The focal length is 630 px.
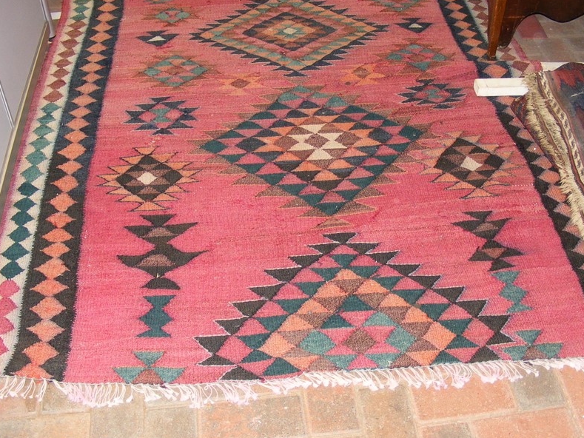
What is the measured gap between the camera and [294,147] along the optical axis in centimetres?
240

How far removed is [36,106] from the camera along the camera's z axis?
2594 mm

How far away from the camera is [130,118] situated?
253 centimetres

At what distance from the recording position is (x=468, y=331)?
1.80 metres

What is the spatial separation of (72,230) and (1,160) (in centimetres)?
35

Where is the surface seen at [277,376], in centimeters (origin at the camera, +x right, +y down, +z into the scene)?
(-4, 43, 173)

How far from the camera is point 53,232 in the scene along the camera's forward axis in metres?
2.08

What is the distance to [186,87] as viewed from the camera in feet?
8.84

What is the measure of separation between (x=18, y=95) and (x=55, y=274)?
0.82 meters

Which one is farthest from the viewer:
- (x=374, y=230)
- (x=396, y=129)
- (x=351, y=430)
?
(x=396, y=129)

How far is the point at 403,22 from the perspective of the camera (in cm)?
306

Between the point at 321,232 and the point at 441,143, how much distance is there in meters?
0.66

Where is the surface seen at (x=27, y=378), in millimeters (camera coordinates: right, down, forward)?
(-718, 432, 1735)

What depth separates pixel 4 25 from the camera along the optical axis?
2294 mm

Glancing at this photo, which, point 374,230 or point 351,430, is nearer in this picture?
point 351,430

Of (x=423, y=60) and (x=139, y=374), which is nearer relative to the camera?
(x=139, y=374)

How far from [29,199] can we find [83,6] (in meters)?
1.45

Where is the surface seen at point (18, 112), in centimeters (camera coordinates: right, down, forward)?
(-101, -40, 236)

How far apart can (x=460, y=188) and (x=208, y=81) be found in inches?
46.5

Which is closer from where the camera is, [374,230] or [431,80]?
[374,230]

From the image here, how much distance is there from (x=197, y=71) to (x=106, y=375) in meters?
1.51

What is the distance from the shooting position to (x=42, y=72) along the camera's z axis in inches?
109

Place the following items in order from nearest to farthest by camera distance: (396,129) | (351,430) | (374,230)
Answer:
(351,430)
(374,230)
(396,129)
